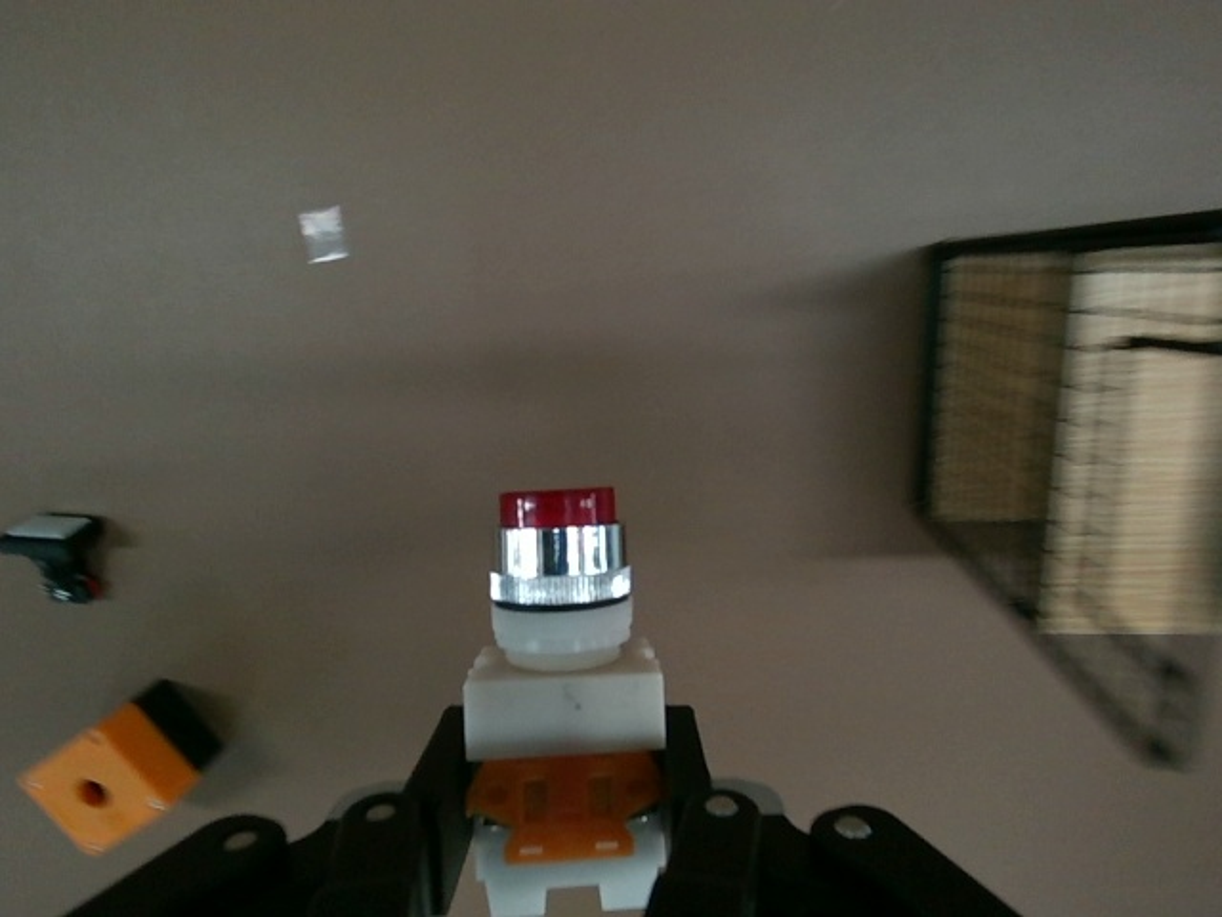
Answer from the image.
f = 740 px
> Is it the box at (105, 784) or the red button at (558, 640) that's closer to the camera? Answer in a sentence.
Between the box at (105, 784) and the red button at (558, 640), the one closer to the camera is the red button.
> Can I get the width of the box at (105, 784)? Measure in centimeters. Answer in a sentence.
The width of the box at (105, 784) is 7 centimeters.
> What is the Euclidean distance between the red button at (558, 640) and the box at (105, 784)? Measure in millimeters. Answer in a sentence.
Taking depth into account, the red button at (558, 640) and the box at (105, 784) are 501 millimeters apart.
